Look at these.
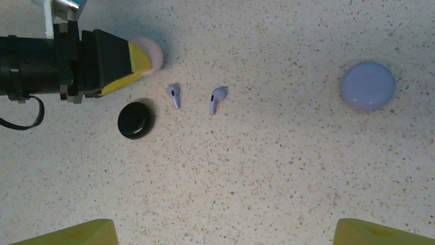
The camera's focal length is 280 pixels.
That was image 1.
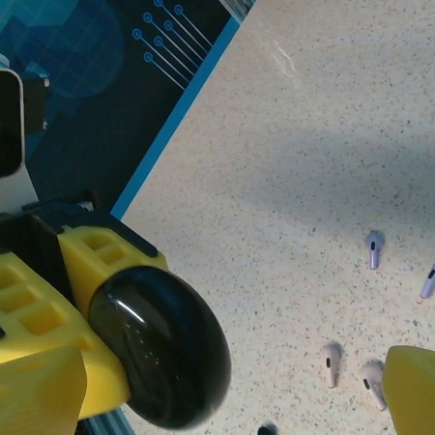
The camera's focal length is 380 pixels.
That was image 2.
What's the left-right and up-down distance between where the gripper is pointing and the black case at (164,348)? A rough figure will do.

0.02 m to the left, then 0.00 m up

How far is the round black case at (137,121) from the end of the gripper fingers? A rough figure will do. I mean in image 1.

0.28 m

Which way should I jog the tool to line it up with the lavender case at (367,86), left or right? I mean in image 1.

Right

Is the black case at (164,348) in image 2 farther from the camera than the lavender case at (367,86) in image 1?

No

